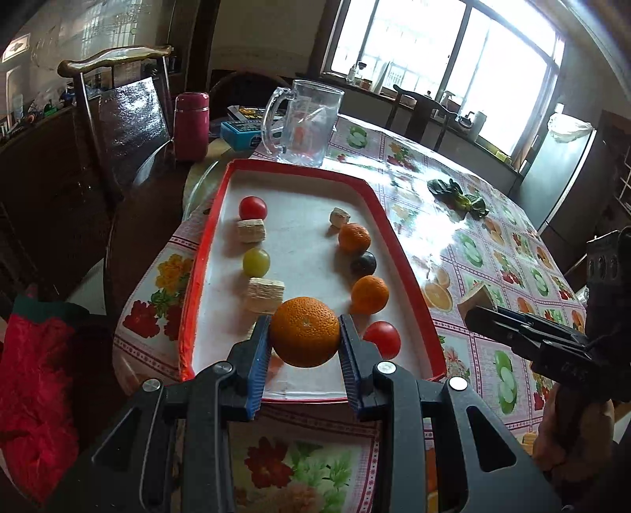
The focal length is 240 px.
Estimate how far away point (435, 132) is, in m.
1.309
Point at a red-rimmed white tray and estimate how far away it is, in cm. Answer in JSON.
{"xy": [301, 196], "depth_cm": 33.1}
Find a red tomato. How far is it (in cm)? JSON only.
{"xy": [382, 334], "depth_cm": 18.0}
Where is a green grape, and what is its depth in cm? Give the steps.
Location: (255, 259)
Endpoints: (242, 261), (269, 263)
Size in pixels = sqrt((269 - 242)^2 + (263 - 261)^2) = 27 px
Real size ≈ 2.4 cm
Depth = focal length * real size / size in pixels = 240 * 2.4 / 27 = 21.3 cm
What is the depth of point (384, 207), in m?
0.375
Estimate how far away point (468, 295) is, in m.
0.156
